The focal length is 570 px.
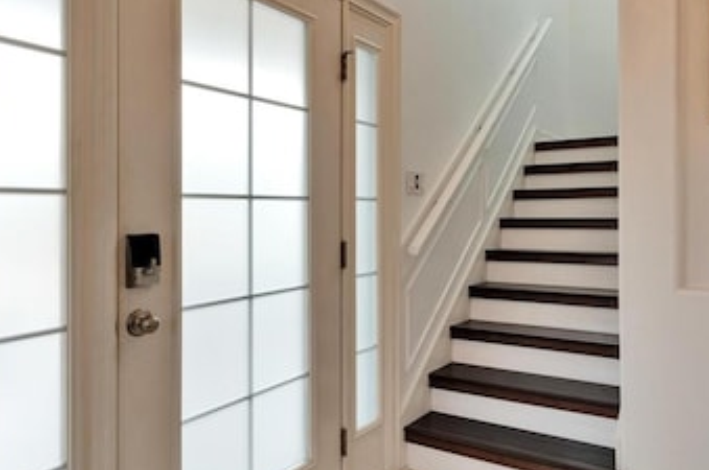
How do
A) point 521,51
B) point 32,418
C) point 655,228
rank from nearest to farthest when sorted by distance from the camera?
point 32,418
point 655,228
point 521,51

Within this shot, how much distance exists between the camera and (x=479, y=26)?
132 inches

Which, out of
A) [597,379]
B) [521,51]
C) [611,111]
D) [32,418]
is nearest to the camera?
[32,418]

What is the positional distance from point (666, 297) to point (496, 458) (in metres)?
0.98

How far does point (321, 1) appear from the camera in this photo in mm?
2138

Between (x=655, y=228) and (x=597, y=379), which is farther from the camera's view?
(x=597, y=379)

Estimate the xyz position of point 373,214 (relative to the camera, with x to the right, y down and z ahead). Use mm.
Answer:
(96, -97, 2514)

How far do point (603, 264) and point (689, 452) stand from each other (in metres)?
1.03

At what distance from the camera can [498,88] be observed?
11.7ft

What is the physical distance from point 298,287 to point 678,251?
1.44 meters

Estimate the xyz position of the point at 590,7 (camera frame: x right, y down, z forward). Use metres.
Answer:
(2.10, -2.02, 4.76)

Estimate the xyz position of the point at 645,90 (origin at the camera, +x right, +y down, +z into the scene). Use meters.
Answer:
(1.13, -0.56, 2.09)

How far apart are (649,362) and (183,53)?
1.98 meters

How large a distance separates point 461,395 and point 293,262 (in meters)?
1.18

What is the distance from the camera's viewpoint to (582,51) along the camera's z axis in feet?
15.9

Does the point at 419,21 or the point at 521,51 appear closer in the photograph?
the point at 419,21

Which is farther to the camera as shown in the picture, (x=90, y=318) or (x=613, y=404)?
(x=613, y=404)

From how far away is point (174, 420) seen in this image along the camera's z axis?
1.73 metres

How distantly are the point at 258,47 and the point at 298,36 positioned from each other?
201 mm

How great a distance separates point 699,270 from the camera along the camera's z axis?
6.74 feet

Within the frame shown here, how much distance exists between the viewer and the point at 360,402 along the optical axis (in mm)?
2505

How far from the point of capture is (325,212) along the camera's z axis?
2224 millimetres

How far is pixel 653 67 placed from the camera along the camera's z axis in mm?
2062
